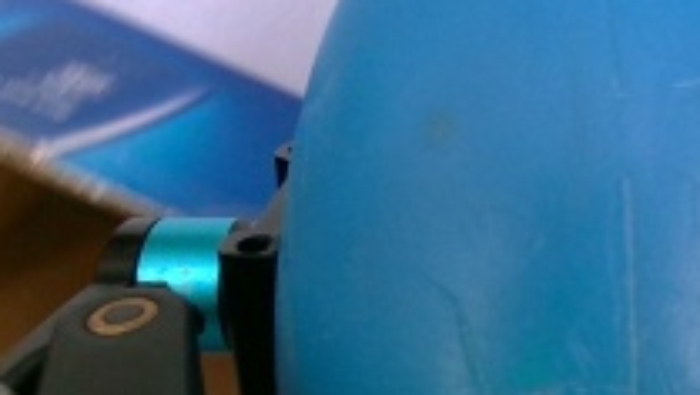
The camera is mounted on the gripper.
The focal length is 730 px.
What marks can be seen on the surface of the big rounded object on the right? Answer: It has thin, light scratch-like lines running down it.
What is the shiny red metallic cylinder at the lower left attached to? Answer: It's teal, not red, and joins black parts.
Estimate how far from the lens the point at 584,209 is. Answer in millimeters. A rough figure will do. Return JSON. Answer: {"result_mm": 62}
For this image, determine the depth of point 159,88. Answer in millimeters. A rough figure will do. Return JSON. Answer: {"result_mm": 285}
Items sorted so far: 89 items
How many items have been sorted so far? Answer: 89 items
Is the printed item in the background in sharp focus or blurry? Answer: Blurry
